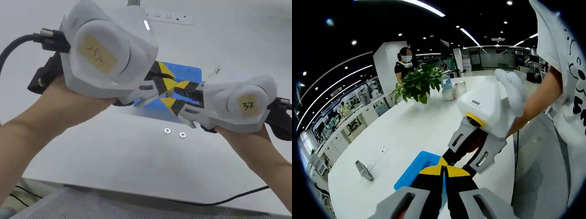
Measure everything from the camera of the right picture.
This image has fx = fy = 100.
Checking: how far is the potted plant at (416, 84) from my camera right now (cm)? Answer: 56.1
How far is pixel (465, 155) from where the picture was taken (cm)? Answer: 31.8
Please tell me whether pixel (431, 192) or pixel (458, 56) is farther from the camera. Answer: pixel (458, 56)
